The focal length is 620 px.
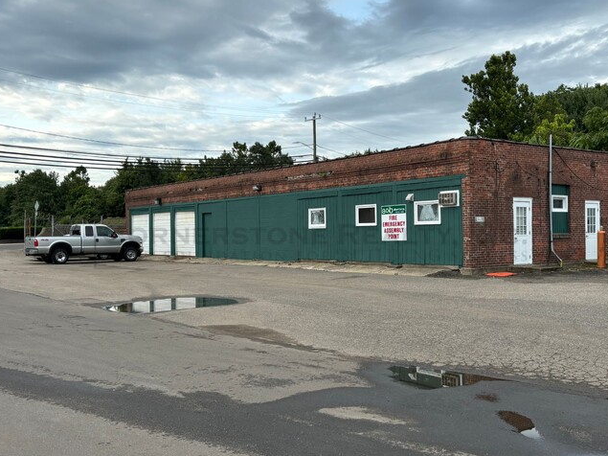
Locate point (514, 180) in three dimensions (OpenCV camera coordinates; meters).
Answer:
(7.27, -1.64, 21.18)

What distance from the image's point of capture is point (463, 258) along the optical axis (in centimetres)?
2008

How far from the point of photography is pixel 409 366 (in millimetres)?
7669

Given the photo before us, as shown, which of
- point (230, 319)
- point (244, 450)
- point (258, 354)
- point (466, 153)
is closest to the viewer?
point (244, 450)

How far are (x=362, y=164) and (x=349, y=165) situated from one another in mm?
800

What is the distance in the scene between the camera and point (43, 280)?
65.6 feet

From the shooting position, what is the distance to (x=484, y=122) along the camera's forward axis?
49.4 m

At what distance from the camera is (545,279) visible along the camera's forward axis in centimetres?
1791

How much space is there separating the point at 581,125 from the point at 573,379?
56.5 m

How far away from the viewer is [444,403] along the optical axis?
19.6ft

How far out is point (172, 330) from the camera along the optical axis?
10.3 m

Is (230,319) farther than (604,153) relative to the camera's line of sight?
No

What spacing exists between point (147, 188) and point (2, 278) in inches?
755

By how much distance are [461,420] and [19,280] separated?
18095mm

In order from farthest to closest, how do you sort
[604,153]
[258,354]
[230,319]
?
[604,153], [230,319], [258,354]

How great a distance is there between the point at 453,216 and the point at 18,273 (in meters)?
15.8

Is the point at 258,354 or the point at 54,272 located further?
the point at 54,272

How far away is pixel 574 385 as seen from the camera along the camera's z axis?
6616 mm

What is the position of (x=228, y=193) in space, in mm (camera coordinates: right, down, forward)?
(-3861, -1785, 31819)

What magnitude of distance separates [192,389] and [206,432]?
4.68 feet

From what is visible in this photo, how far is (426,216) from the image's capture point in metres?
21.6

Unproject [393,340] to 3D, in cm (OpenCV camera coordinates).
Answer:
(134, 169, 926)

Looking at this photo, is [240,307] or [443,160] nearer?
[240,307]
